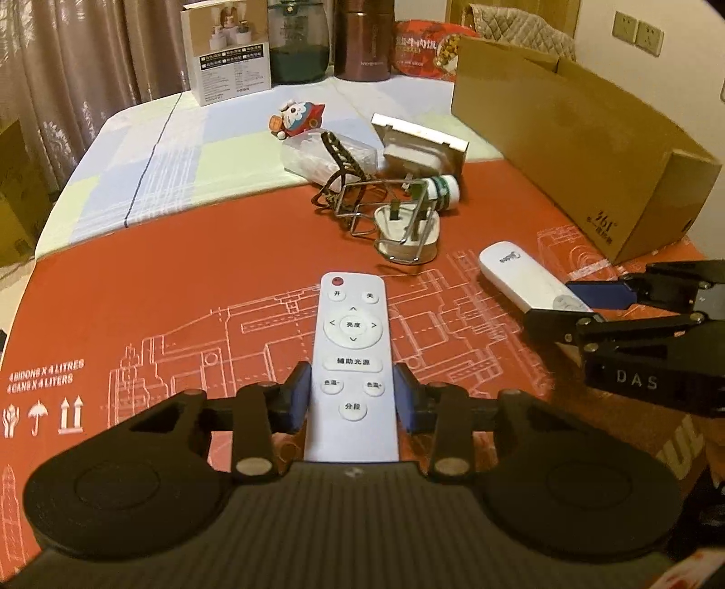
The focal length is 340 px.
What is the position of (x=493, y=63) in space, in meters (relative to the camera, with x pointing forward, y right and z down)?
(0.320, 0.170, -0.274)

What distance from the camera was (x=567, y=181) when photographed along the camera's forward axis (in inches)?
11.16

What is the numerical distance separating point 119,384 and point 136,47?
1400 mm

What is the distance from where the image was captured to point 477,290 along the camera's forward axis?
232 millimetres

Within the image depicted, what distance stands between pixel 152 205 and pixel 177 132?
188mm

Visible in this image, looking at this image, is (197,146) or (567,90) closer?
(567,90)

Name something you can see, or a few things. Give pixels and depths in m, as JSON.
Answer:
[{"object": "white button remote", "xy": [352, 358], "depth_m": 0.161}]

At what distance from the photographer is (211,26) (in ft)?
1.235

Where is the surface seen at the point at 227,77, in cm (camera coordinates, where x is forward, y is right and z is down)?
(45.9, -21.2, -35.4)

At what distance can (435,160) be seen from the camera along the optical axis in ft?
0.890

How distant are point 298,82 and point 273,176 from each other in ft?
1.107

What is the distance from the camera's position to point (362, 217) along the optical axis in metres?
0.271

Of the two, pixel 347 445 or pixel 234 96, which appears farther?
pixel 234 96

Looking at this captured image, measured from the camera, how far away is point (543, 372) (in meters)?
0.188

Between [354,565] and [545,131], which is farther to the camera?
[545,131]

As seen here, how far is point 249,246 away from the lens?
0.257 m

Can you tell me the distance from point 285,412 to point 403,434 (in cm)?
8.2

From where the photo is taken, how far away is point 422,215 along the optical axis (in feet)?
0.808
